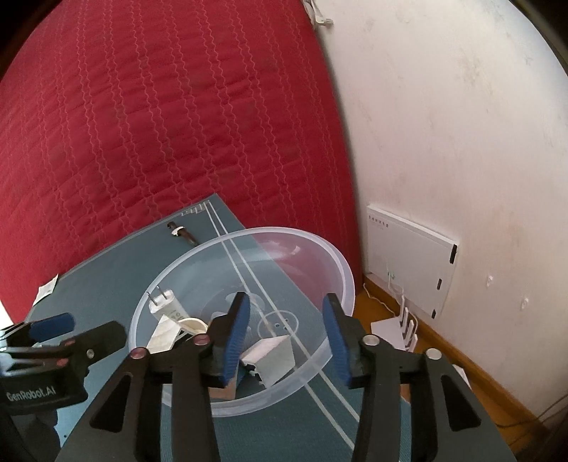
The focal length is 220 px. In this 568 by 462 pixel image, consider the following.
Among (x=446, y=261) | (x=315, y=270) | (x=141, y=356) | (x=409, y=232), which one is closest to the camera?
(x=141, y=356)

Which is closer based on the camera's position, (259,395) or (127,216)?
(259,395)

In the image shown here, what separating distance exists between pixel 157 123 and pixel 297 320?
0.594m

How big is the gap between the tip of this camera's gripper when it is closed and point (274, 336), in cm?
6.9

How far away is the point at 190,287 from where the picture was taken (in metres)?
0.255

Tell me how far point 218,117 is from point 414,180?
0.597 metres

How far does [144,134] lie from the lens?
45.7 centimetres

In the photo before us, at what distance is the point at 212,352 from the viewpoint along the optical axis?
0.073m

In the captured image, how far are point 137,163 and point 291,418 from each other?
64.1cm

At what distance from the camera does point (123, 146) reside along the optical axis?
44.1 cm

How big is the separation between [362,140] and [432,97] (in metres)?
0.326

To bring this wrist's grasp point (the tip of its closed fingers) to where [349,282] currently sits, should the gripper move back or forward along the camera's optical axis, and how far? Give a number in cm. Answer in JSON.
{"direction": "forward", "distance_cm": 4.0}

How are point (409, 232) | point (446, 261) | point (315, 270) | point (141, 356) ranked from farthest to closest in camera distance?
point (409, 232), point (446, 261), point (315, 270), point (141, 356)

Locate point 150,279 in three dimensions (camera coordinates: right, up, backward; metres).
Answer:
(-0.216, -0.061, -0.305)

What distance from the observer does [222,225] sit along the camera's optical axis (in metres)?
0.406

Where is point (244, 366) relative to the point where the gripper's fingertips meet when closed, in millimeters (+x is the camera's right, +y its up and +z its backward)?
(-29, -50, -5)

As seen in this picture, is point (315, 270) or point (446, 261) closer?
point (315, 270)

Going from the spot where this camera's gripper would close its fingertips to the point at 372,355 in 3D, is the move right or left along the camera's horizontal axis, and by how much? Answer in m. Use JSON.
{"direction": "right", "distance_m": 0.032}

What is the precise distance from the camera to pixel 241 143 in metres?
0.582

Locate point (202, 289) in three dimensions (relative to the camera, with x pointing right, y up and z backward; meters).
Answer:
(-0.102, -0.060, -0.255)

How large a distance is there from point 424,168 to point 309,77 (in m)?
0.463

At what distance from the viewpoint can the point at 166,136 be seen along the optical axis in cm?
48.8

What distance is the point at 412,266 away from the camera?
2.230ft

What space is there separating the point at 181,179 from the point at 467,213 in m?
0.786

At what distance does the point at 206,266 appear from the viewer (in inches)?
10.77

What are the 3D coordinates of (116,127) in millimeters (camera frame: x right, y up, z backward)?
(-458, 311, -410)

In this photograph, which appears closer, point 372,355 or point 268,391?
point 372,355
